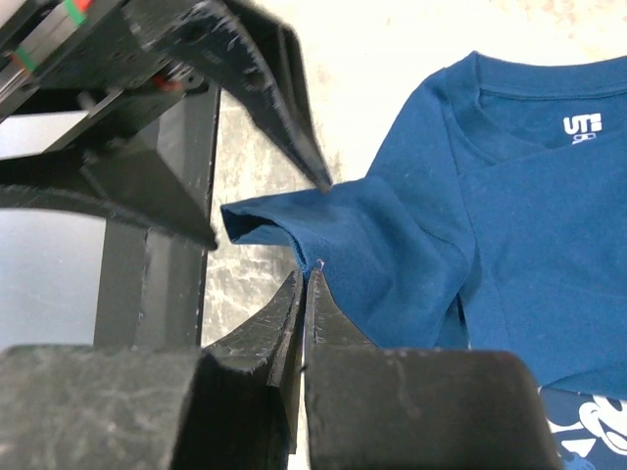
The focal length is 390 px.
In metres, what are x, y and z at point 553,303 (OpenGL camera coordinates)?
(0.148, -0.045, -0.244)

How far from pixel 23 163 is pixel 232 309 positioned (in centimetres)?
21.0

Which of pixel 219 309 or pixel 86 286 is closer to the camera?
pixel 219 309

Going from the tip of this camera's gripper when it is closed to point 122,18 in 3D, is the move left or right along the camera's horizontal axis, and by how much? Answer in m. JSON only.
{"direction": "left", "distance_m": 0.050}

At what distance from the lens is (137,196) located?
190 millimetres

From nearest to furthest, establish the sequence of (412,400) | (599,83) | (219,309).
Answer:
(412,400), (599,83), (219,309)

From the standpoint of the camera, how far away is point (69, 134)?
0.172 metres

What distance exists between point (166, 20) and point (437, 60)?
0.853 feet

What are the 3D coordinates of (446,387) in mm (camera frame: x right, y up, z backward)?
(10, -13, -32)

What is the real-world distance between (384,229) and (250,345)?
0.683 feet

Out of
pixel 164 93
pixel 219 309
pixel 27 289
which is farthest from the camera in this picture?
pixel 27 289

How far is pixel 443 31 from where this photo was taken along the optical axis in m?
0.310

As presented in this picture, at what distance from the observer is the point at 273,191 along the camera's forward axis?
0.337 m

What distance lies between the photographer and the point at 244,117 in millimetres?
360

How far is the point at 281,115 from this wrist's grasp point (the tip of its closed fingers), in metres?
0.067

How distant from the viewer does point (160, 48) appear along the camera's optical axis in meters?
0.106

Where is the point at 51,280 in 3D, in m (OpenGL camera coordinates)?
(-0.286, -0.051, -0.404)

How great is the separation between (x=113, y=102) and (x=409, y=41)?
0.248 meters

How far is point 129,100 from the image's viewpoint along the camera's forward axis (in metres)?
0.164

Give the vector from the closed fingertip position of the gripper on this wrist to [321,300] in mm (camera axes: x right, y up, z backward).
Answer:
(5, -1, 38)

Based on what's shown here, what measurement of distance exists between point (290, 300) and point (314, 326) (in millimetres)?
22

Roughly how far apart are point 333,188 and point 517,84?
15.6cm

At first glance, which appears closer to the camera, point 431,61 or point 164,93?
point 164,93

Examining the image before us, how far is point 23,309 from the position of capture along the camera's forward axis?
1.348 ft

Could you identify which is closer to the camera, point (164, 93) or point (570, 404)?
point (164, 93)

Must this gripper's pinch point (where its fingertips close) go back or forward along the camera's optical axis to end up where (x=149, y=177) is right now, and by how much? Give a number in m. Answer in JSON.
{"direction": "forward", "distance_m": 0.054}

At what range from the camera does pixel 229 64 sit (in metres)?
0.126
